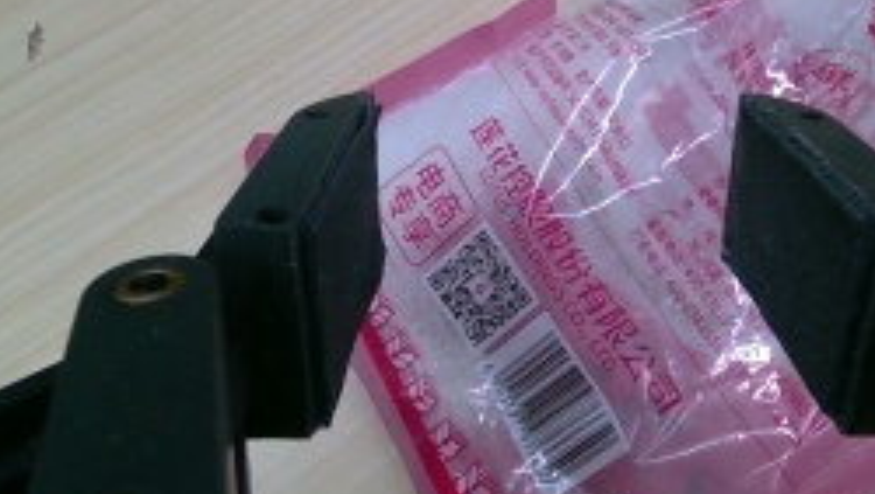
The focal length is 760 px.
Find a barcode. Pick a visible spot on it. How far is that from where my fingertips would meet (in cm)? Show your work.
Where the fingertips would meet: at (575, 168), depth: about 11.2 cm
Barcode: at (561, 422), depth: about 17.1 cm
Forward = object depth - fingertip depth = 17.1 - 11.2 = 5.9 cm
Right of the fingertips: about 0.2 cm
Down from the fingertips: about 5.8 cm
Distance = sqrt(forward^2 + right^2 + down^2) = sqrt(5.9^2 + 0.2^2 + 5.8^2) = 8.3 cm
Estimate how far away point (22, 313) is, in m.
0.223
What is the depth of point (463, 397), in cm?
18.4
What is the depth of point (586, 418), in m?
0.169
